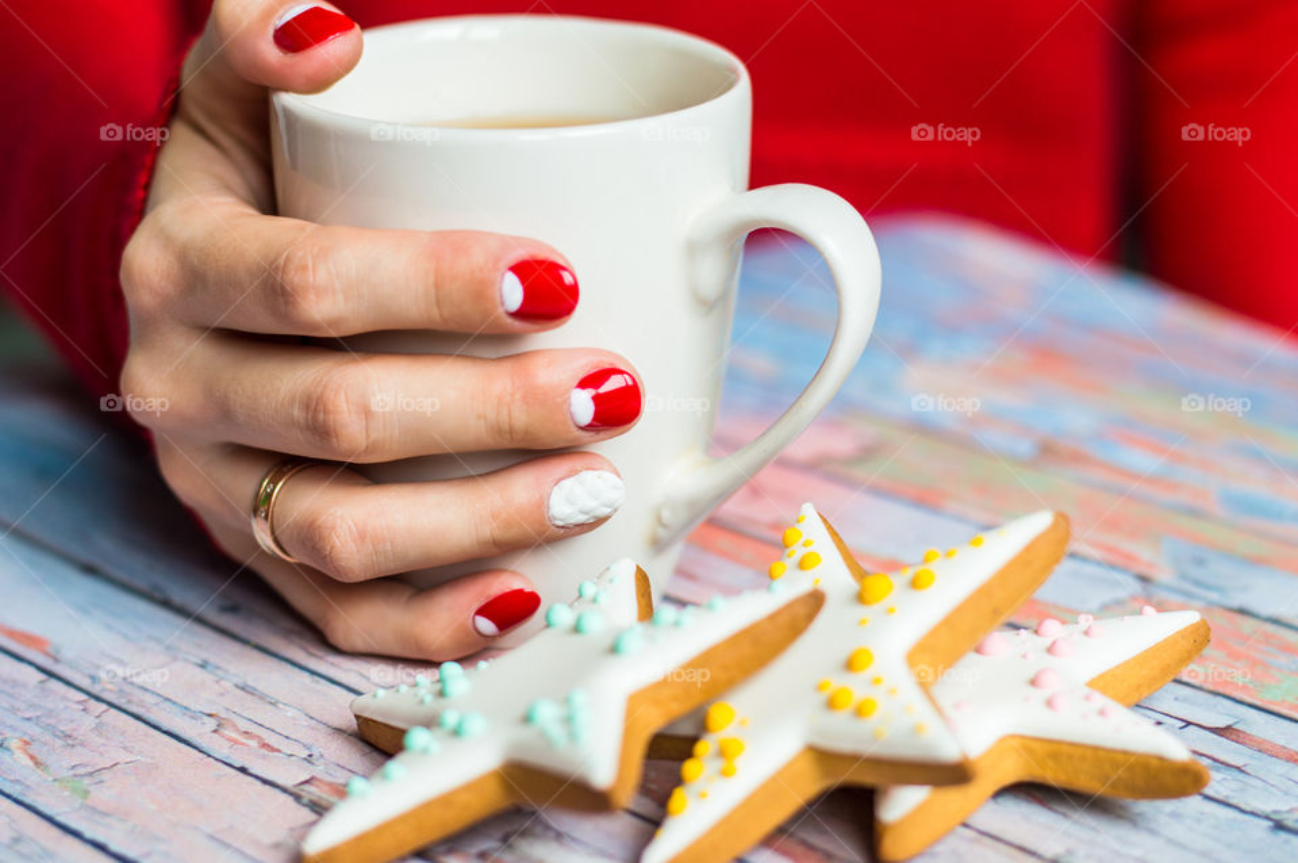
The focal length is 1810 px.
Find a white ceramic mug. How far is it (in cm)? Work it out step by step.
Location: (591, 211)
Endpoints: (402, 27), (775, 449)
Size in the image = √((775 - 402)² + (449 - 27)²) = 563 px
True size ≈ 9.8 cm
Distance = focal length × true size / size in the image = 1810 × 9.8 / 563 = 31.5 cm
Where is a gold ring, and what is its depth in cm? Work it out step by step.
Location: (268, 503)
Endpoints: (264, 549), (284, 459)
Size in the image = √((284 - 264)² + (549 - 459)²) = 92 px
True size ≈ 1.7 cm
Distance = focal length × true size / size in the image = 1810 × 1.7 / 92 = 33.4 cm
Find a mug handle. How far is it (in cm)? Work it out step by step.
Location: (843, 348)
Endpoints: (669, 543), (821, 188)
Size in the image = √((821 - 669)² + (543 - 188)²) = 386 px
True size ≈ 6.7 cm
Distance = focal length × true size / size in the image = 1810 × 6.7 / 386 = 31.4 cm
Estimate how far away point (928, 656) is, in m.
0.280
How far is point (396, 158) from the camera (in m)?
0.297
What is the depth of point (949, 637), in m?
0.284
